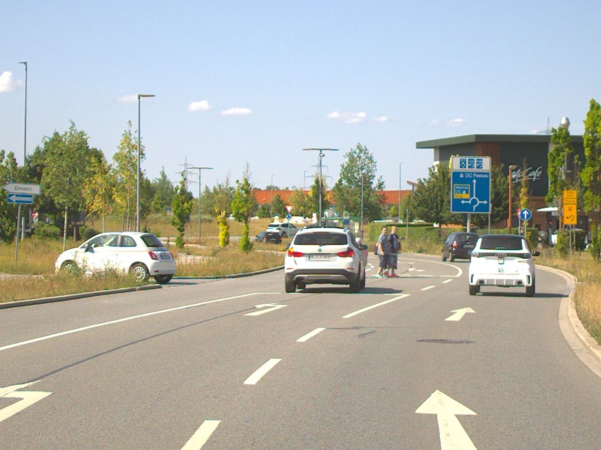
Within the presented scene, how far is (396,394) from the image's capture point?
14593mm

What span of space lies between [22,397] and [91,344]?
6349mm

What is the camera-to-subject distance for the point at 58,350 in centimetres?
1930

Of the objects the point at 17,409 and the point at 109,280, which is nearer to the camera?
the point at 17,409

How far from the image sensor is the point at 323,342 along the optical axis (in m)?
20.8

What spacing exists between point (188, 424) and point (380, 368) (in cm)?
540

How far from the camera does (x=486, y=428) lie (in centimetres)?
1228

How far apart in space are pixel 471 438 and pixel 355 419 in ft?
4.34

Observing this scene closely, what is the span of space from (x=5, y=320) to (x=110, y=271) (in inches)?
615

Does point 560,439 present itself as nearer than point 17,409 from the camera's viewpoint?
Yes

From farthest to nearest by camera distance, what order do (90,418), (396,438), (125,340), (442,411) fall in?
1. (125,340)
2. (442,411)
3. (90,418)
4. (396,438)

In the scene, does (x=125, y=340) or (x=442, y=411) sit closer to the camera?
(x=442, y=411)

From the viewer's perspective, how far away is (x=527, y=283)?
37.1 m

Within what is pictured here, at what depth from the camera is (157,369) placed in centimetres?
1663

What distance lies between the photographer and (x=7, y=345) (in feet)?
67.1

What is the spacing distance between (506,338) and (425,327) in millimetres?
2311

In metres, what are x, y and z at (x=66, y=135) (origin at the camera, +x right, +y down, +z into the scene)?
(-9.08, -3.46, 61.94)

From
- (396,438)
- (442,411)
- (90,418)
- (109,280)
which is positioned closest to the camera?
(396,438)

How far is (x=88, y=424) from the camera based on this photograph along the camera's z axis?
12.1 m

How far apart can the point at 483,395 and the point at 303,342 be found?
6.15 meters

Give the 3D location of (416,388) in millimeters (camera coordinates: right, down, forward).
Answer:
(1098, 1539, 15076)

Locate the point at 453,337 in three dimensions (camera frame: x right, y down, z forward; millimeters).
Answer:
(2135, 1567, 22324)

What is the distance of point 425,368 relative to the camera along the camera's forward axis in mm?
17474
